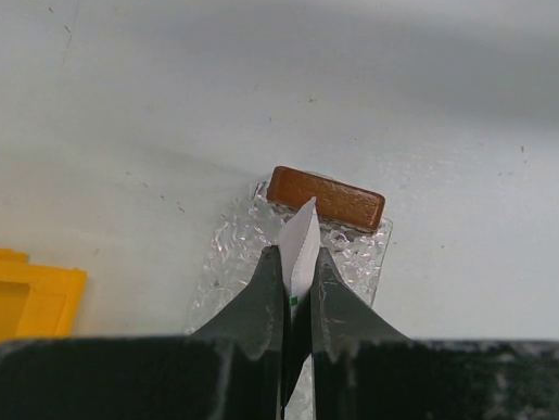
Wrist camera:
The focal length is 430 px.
What's the depth of the tray at pixel x=230, y=262 in this frame? Reply in plain English. -> 29.5 centimetres, roughly.
What's the depth of the toothpaste at pixel x=300, y=231 in this frame? Reply in plain English. -> 14.5 centimetres, roughly.
What's the depth of the point at x=486, y=320 in this frame? Reply in plain English. -> 28.4 centimetres, roughly.
What's the depth of the point at x=40, y=232 in this frame? Reply in plain English. -> 30.5 centimetres, roughly.
What's the depth of the point at x=101, y=111 in this frame? Reply in plain English. -> 30.9 centimetres, roughly.
What's the depth of the point at x=307, y=302 in this frame? Reply in plain English. -> 9.5 centimetres, roughly.
is the point at x=341, y=192 more distant from the lens than the point at x=126, y=204 -> No
